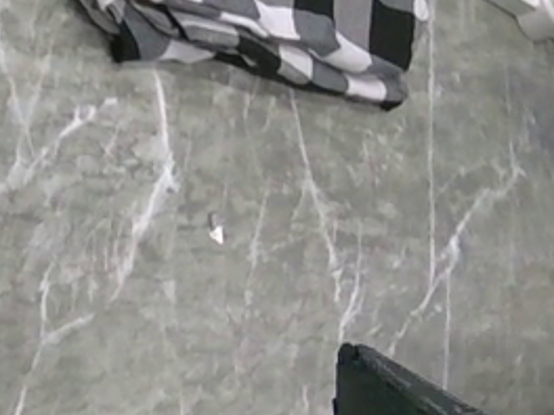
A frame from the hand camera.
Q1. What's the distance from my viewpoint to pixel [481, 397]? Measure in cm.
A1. Around 57.7 centimeters.

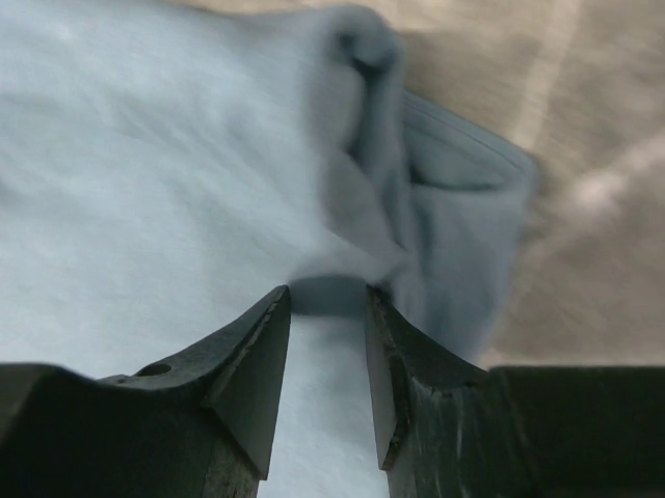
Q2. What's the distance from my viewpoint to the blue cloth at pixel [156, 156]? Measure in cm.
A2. Around 15.7 centimeters.

